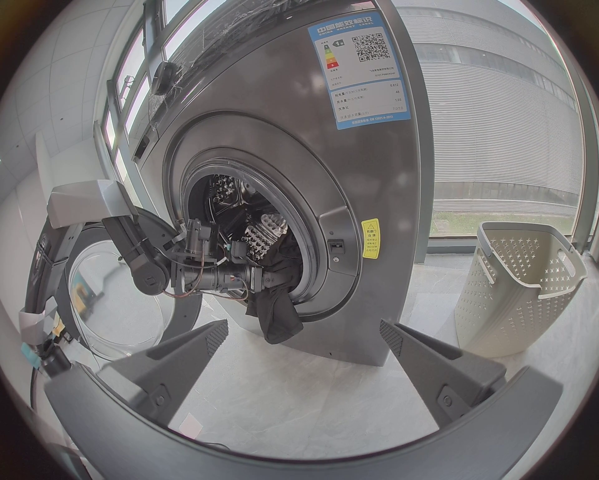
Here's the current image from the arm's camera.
Estimate depth: the spot at pixel x=330, y=232. (Unit: centimeters)
Answer: 20.5 cm
Which is closer to where the photo was taken from, the spot at pixel x=365, y=252 or the spot at pixel x=389, y=303?
Answer: The spot at pixel x=365, y=252
From this vantage point, how far off is the spot at pixel x=207, y=167 in centimeters?
Answer: 21.6 cm
